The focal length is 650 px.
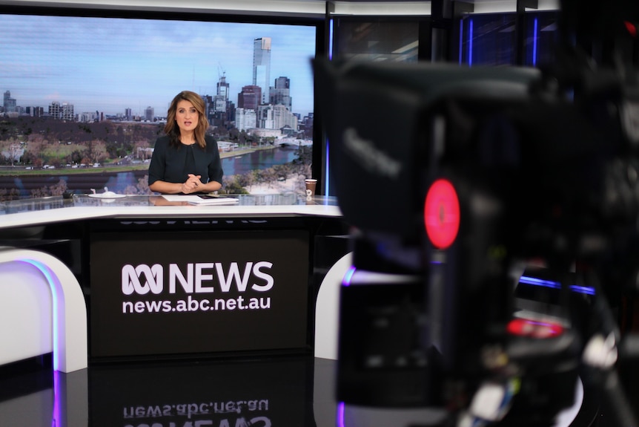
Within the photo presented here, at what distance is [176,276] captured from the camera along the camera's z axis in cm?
327

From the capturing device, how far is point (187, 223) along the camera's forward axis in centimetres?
329

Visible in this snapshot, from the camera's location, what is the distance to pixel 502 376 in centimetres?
68

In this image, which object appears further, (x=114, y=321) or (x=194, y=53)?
(x=194, y=53)

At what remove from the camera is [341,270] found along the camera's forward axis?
3439 mm

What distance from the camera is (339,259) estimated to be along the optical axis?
3461mm

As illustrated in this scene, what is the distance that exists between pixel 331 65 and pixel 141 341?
279 centimetres

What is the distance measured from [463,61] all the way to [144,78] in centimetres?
256

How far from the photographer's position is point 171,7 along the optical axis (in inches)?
199

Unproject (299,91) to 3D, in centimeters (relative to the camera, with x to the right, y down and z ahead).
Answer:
(-17, -104, 559)

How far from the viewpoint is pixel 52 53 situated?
16.7ft

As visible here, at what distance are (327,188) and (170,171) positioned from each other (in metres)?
1.87

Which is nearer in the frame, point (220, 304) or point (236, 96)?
point (220, 304)

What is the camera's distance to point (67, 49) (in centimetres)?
511

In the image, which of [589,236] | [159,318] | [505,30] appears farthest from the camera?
[505,30]

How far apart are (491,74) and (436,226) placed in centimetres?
22

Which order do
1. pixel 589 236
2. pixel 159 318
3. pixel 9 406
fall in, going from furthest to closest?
pixel 159 318, pixel 9 406, pixel 589 236

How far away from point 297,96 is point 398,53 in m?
0.92

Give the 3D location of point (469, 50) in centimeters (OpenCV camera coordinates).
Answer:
(119, -129, 516)

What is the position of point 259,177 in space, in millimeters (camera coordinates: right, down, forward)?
(-520, -313, 5613)

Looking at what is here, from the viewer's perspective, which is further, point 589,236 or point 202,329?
point 202,329

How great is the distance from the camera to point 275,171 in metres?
5.64

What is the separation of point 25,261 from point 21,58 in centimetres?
260
